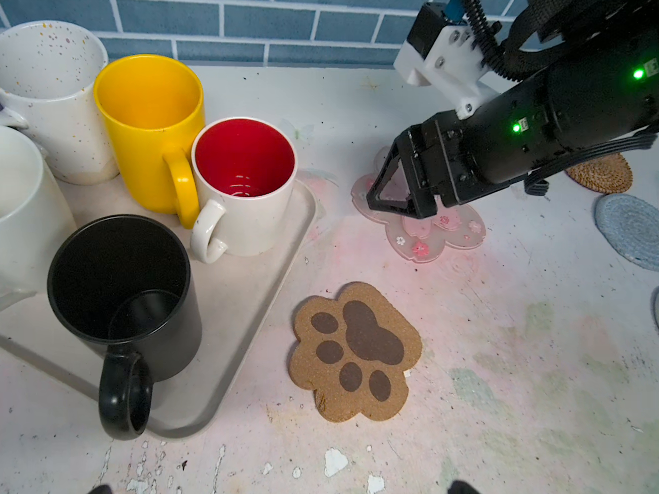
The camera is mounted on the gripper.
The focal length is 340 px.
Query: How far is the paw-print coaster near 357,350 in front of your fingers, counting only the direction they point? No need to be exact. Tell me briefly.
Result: Around 19 cm forward.
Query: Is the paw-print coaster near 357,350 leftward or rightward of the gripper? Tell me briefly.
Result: Easy: right.
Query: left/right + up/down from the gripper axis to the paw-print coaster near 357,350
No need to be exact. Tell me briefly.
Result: It's 7 cm right and 9 cm down.
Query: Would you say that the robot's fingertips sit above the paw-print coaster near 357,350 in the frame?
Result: No.
